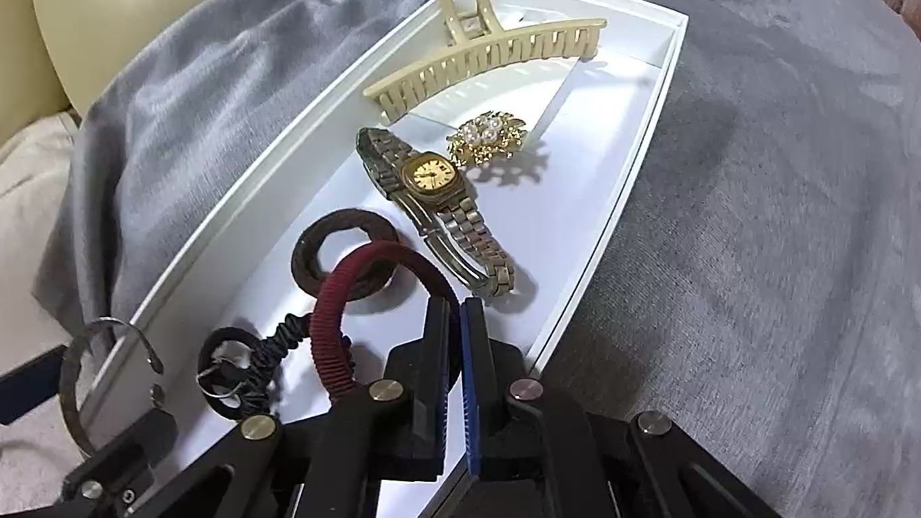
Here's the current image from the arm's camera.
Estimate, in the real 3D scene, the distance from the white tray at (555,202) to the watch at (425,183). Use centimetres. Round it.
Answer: 6 cm.
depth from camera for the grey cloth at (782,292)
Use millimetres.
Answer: 138 mm.
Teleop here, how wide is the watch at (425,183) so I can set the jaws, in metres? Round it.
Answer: 0.03 m.
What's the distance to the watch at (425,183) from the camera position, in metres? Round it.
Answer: 0.17 m.
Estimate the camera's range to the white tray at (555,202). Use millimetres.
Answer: 172 mm.
